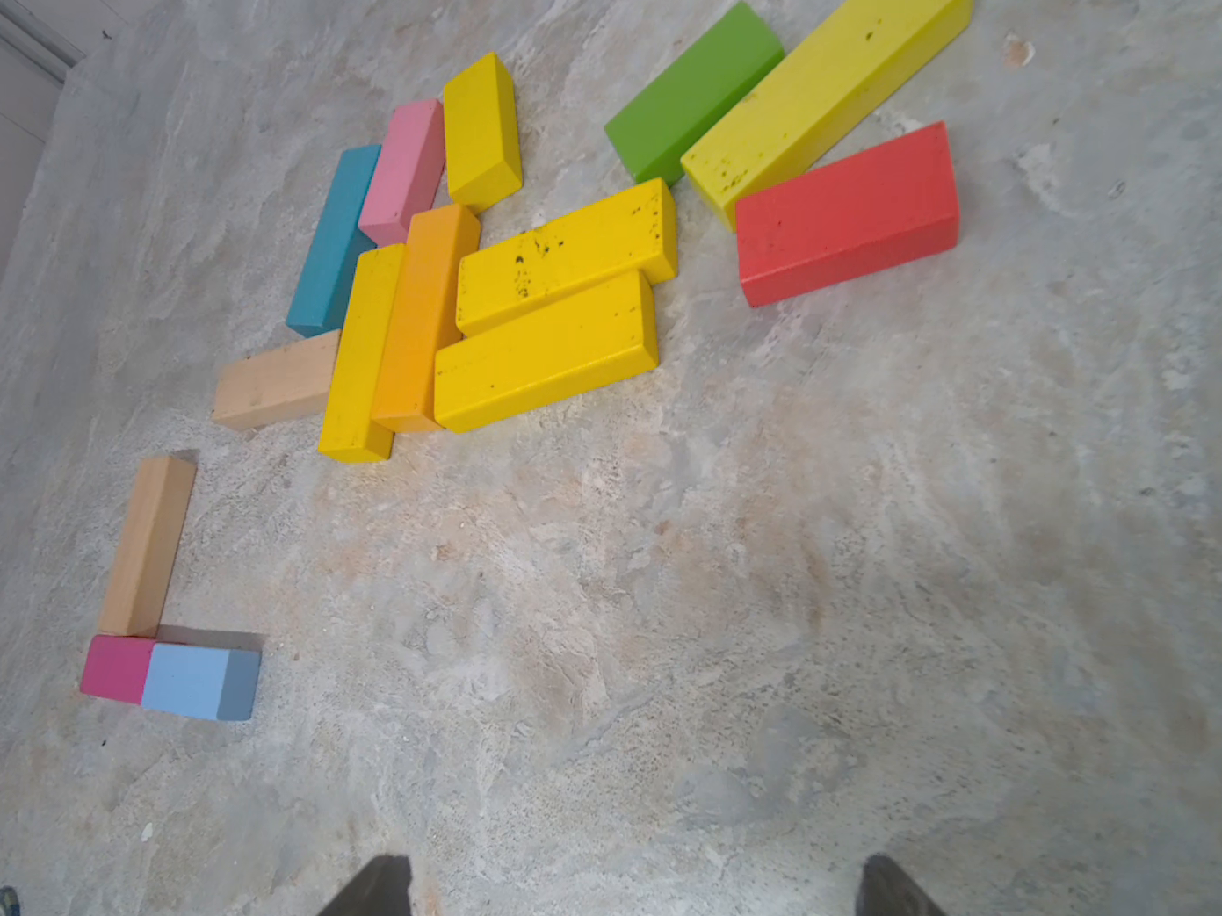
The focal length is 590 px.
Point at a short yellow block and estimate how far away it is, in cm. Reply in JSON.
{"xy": [613, 239], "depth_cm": 21.2}
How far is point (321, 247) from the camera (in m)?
0.294
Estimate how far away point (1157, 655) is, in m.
0.134
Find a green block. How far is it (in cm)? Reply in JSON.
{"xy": [736, 53], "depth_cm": 20.6}
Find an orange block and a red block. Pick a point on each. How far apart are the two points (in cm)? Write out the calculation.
Orange block: at (444, 239), depth ~ 25.1 cm
Red block: at (865, 213), depth ~ 17.2 cm
Offset in the image plane ~ 15.1 cm
Depth offset = 25.1 - 17.2 = 7.9 cm
Straight-line distance = sqrt(offset in the image plane**2 + depth offset**2) = sqrt(15.1**2 + 7.9**2) = 17.0 cm
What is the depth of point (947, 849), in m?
0.144
